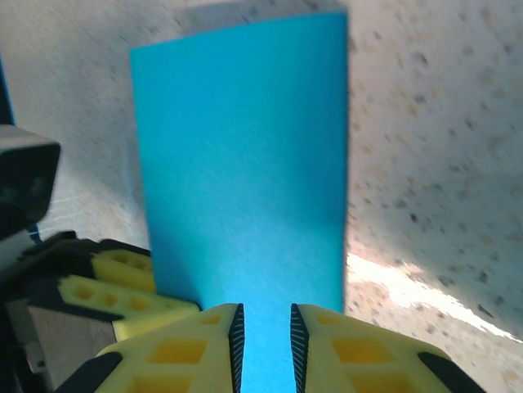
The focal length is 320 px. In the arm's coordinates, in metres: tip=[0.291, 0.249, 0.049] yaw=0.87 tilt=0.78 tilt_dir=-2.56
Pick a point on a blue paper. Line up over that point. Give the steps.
Blue paper: pixel (242, 106)
Going straight down, the gripper lands at: (338, 272)
Error right in the image ≈ -0.038 m
Error up in the image ≈ 0.061 m
Image right, in the arm's axes = (cos(yaw), sin(yaw)) = (cos(0.87), sin(0.87)) = (0.645, 0.764)
Image up, in the arm's axes = (-sin(yaw), cos(yaw)) = (-0.764, 0.645)
Move = error right × image right + error up × image up = -0.038 × (0.645, 0.764) + 0.061 × (-0.764, 0.645) = (-0.071, 0.010) m
New position = tip + move = (0.291, 0.249) + (-0.071, 0.010) = (0.220, 0.259) m
Length of the move = √((-0.071)² + 0.010²) = 0.072 m
Lined up before moving (within 0.02 m)? 0.072 ≥ 0.02, so no
